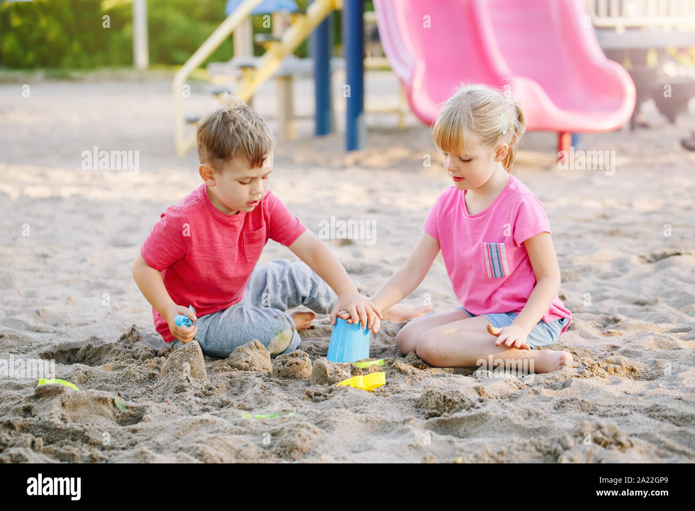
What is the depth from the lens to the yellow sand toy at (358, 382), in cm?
213.3
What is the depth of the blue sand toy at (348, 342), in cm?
234.8
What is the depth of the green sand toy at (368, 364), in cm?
234.6
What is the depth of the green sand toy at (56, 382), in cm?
209.0
